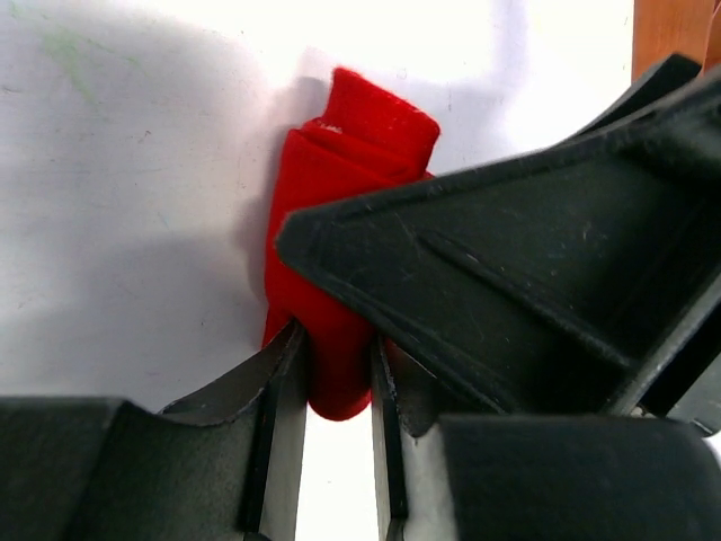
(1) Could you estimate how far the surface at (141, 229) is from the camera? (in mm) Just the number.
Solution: 110
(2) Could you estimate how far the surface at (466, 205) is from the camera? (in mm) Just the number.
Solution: 92
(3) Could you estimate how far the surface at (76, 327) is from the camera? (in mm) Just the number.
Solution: 105
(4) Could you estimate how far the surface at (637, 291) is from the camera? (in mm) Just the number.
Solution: 86
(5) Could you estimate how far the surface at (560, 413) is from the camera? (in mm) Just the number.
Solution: 87
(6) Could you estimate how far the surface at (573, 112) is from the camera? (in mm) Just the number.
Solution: 296
